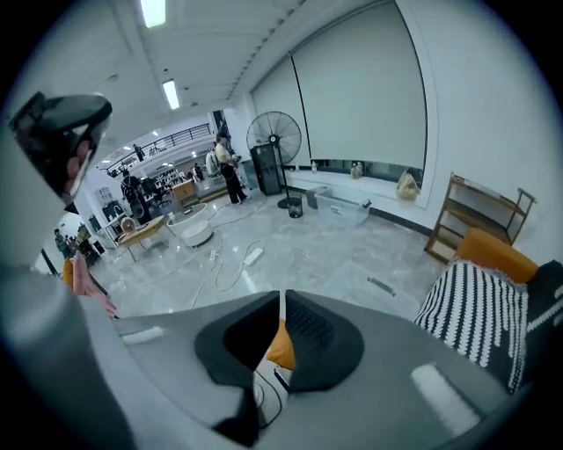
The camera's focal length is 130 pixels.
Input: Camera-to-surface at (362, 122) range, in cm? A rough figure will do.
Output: 118
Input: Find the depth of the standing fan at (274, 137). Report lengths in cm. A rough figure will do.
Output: 168
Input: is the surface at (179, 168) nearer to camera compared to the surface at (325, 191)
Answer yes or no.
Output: no
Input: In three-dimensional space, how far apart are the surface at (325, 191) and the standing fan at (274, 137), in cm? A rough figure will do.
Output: 106
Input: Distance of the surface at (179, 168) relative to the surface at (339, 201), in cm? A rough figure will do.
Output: 771
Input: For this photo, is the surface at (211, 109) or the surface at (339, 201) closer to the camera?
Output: surface at (339, 201)
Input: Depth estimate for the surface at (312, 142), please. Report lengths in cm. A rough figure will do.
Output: 199
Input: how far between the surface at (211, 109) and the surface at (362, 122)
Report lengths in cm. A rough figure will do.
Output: 425
